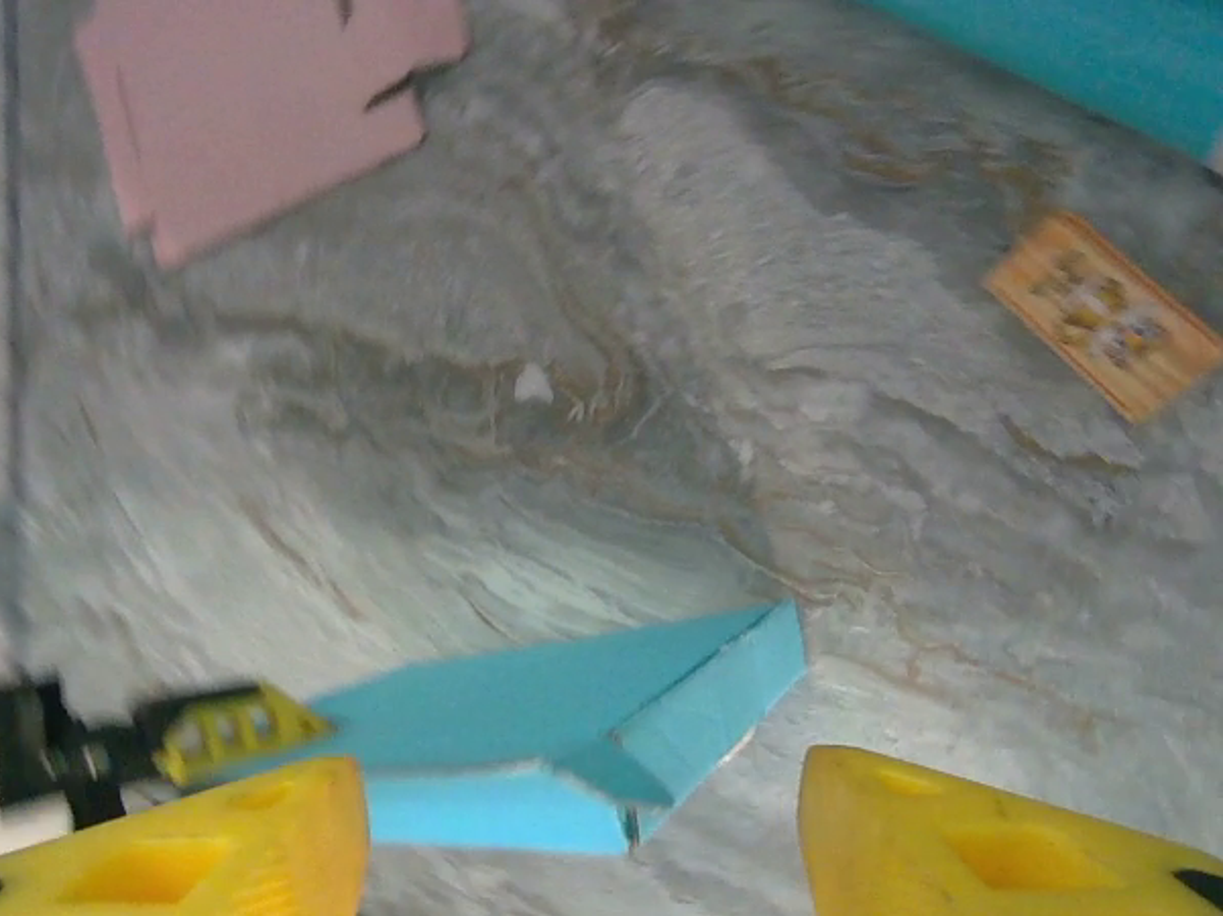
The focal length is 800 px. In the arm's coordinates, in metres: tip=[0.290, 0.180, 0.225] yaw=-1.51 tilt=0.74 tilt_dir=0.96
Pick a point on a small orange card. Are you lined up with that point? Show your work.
Small orange card: pixel (1105, 316)
Going straight down, the gripper lands at: (947, 584)
Offset right in the image ~ 0.046 m
Offset up in the image ~ 0.080 m
Image right, in the arm's axes = (cos(yaw), sin(yaw)) = (cos(-1.51), sin(-1.51)) = (0.061, -0.998)
Image up, in the arm's axes = (-sin(yaw), cos(yaw)) = (0.998, 0.061)
Move = offset right * image right + offset up * image up = 0.046 * (0.061, -0.998) + 0.080 * (0.998, 0.061) = (0.083, -0.041) m
Target = tip + move = (0.290, 0.180) + (0.083, -0.041) = (0.373, 0.139) m
Distance to move = sqrt(0.083**2 + (-0.041)**2) = 0.093 m
Lined up (within 0.02 m)? 0.093 >= 0.02, so no
